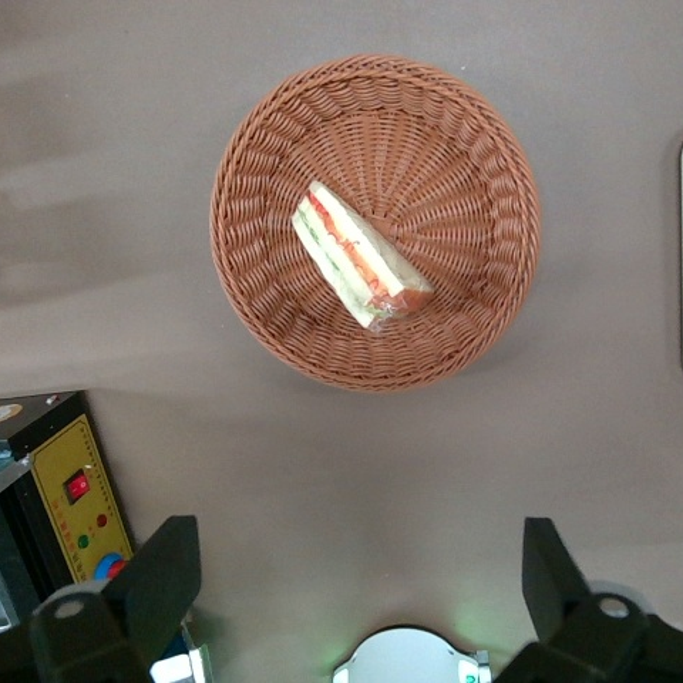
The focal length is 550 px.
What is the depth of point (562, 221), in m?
0.533
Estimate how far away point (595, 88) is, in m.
0.495
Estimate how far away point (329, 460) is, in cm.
62.3
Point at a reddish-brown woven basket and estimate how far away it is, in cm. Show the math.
Location: (397, 135)
Endpoints: (374, 56), (374, 390)
Apparent span = 390 - 56 = 334 px
Real span: about 28.9 cm
Depth = focal length * real span / apparent span = 550 * 28.9 / 334 = 47.6 cm
